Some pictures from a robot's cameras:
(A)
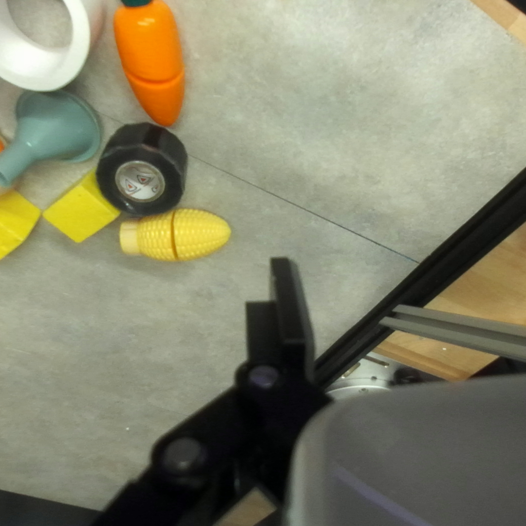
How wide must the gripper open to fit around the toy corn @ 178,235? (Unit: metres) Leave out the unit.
0.037
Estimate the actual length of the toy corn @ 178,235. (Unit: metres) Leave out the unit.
0.081
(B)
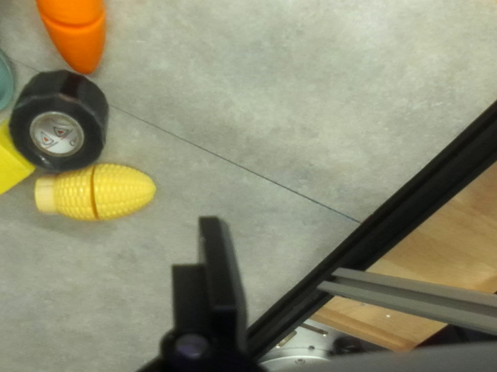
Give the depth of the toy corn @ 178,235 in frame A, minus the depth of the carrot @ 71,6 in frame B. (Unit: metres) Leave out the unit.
0.086
